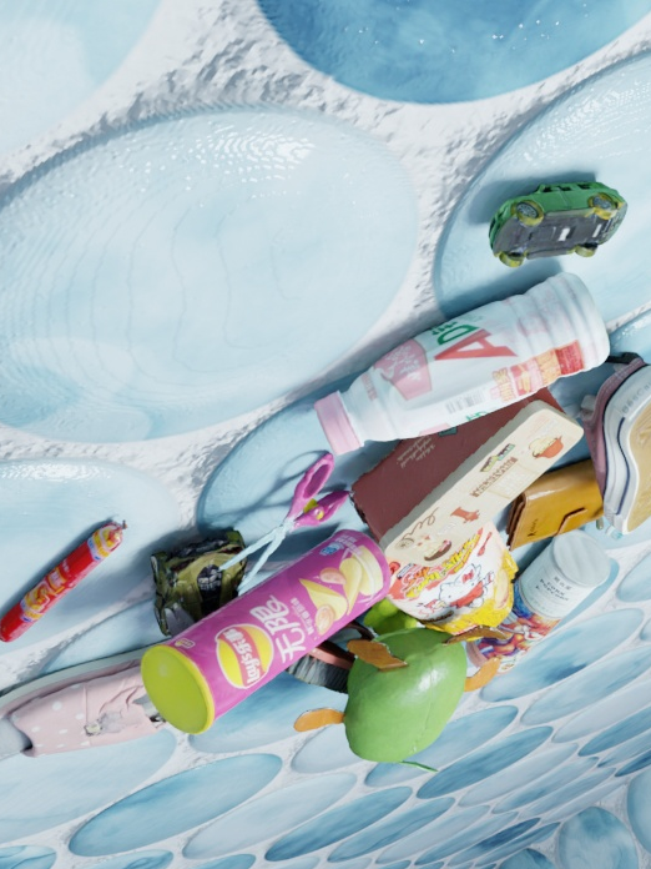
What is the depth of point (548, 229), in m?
0.68
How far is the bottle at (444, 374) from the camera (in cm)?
76.9
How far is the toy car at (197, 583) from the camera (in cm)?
90.4
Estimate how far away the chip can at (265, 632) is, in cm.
89.2
